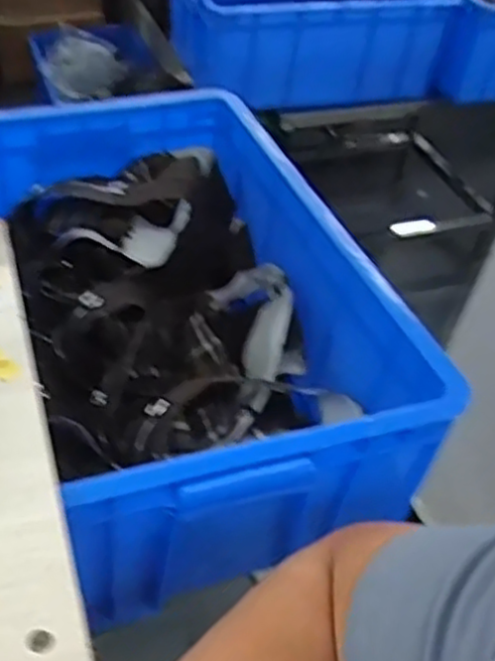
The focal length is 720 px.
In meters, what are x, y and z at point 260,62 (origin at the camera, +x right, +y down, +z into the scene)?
(0.020, -0.515, 1.467)

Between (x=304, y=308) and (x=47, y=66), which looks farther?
(x=47, y=66)

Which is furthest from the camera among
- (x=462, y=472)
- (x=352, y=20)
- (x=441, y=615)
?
(x=352, y=20)

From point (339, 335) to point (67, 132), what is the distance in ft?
1.236

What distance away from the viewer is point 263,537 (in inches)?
23.18

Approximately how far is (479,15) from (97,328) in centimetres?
120.3

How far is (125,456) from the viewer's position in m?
0.605

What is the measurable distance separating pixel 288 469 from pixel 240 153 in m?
0.438

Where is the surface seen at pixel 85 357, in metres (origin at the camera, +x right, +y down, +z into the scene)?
(-0.163, 0.028, 0.718)

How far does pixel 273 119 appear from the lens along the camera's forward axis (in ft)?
5.128

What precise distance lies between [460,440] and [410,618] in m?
0.903

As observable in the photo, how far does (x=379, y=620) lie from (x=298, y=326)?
48.7cm

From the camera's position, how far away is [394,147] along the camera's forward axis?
233.8 cm

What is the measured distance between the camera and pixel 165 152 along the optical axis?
864mm

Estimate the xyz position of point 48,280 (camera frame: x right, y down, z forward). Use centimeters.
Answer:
(-22.3, -5.5, 79.9)

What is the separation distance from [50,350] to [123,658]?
64.8 centimetres

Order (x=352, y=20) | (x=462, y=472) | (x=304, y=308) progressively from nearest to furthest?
(x=304, y=308)
(x=462, y=472)
(x=352, y=20)

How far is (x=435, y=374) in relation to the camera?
0.567 meters

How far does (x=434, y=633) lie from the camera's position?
0.805 feet

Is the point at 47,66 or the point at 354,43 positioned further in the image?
the point at 47,66

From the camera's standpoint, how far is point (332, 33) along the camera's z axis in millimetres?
1430

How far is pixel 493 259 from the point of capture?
108.5 centimetres

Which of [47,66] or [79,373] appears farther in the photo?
[47,66]
